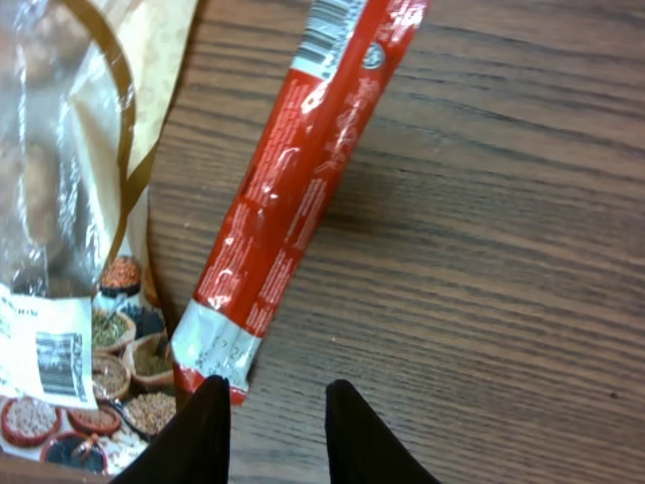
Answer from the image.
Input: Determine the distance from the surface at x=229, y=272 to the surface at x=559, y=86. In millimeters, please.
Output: ~119 mm
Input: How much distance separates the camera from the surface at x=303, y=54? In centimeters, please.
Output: Depth: 13.9 cm.
